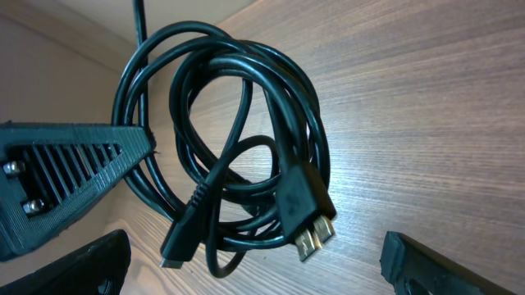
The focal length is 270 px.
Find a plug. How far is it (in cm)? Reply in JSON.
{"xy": [305, 205], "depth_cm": 8.4}
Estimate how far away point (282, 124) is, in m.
0.11
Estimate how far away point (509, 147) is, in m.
0.21
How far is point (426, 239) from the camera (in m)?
0.23
